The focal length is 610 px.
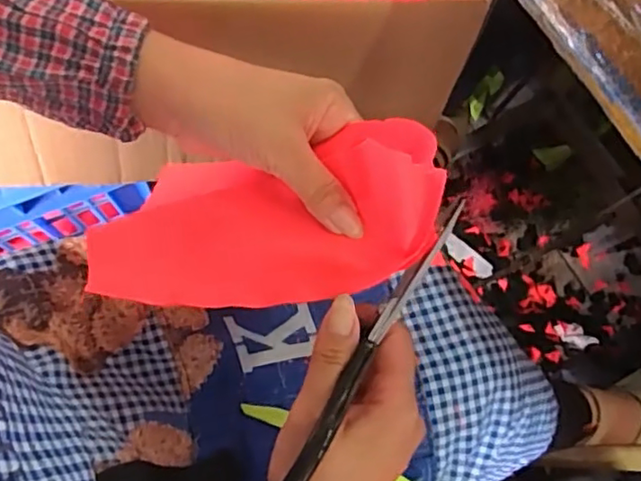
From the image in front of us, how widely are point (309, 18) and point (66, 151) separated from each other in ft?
0.728

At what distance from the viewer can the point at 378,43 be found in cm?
43.6

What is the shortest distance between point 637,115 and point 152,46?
10.28 inches

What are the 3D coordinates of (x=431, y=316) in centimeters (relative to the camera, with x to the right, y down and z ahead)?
(7.9, 5.4, 44.4)

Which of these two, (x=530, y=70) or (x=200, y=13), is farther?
(x=530, y=70)

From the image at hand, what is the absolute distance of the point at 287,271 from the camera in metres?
0.334

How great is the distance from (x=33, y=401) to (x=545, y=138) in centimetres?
106.2

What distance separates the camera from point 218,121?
0.985 ft

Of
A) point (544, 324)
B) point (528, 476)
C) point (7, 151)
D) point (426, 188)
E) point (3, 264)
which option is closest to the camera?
point (426, 188)

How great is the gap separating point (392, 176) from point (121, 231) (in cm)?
15.6

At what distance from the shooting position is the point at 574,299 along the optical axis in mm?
1101

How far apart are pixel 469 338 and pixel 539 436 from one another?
0.150m

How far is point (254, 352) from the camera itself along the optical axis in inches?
17.88

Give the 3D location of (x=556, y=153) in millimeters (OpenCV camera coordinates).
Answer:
(423, -158, 1112)

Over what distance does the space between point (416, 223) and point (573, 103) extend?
2.665 ft

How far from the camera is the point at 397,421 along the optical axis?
0.999ft

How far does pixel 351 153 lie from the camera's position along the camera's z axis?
1.051ft

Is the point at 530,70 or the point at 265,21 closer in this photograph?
the point at 265,21

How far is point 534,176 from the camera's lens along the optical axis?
1112 millimetres

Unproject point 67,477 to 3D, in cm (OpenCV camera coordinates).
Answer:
(-11.7, 10.9, 27.6)

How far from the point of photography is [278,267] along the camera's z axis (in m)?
0.335

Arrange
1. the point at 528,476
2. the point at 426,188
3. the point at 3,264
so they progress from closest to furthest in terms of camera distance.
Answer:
the point at 426,188 < the point at 3,264 < the point at 528,476
